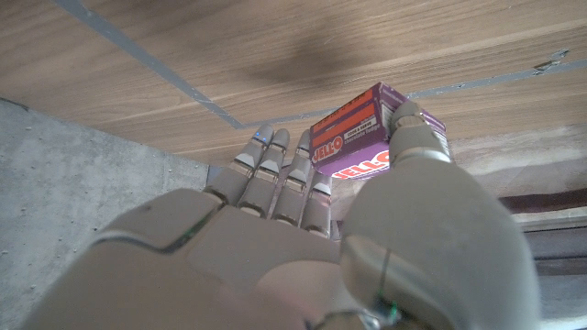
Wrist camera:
Guess how far pixel (90, 140) is from the lens. [metres] 0.339
Is it the purple package @ (353, 137) or pixel (516, 87) that's farther from the camera? pixel (516, 87)
Kindly provide the distance between pixel (90, 140) and the purple package @ (353, 137). [metres] 0.438
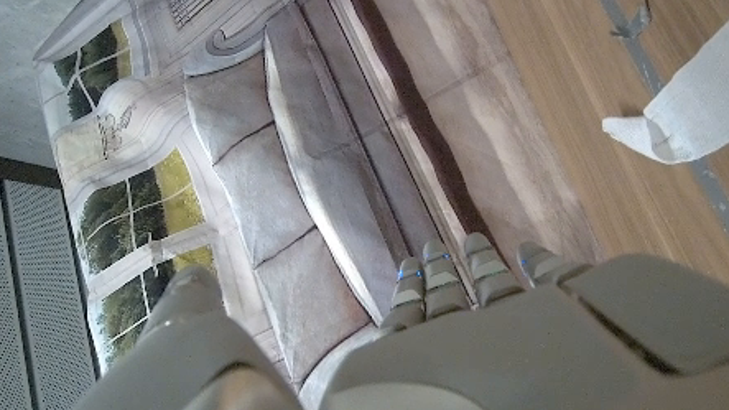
Guess how far pixel (576, 180) is from the lens. [metres] 0.484
Is it pixel (558, 56) or pixel (109, 303) that's farther from the camera? pixel (109, 303)
Kindly provide the distance between pixel (558, 56) and pixel (195, 256). [metres] 0.618
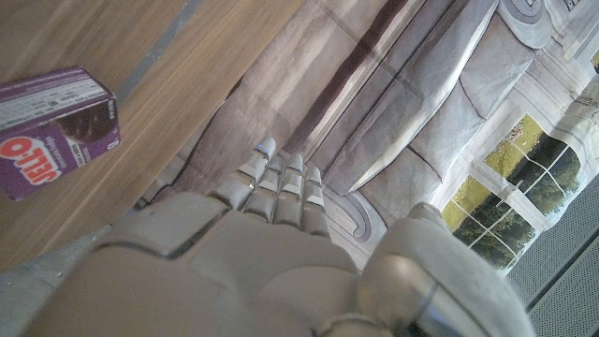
Guess how far pixel (506, 132) is from the lens. [metres] 0.539
Is it the package @ (56, 126) or pixel (418, 152) that's farther from the camera? pixel (418, 152)
Kindly provide the distance between the package @ (56, 126) and pixel (418, 152). [metres] 0.586
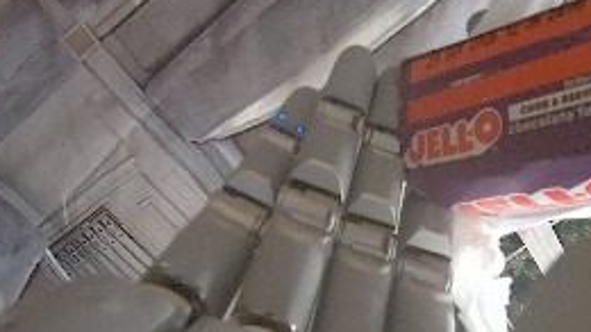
Guess how far pixel (385, 228) is from the lens. [metres] 0.124
Is it pixel (430, 1) or pixel (571, 71) that's farther from the camera? pixel (430, 1)
Kindly provide the distance between pixel (430, 1) and the package @ (519, 114). [metres] 0.474
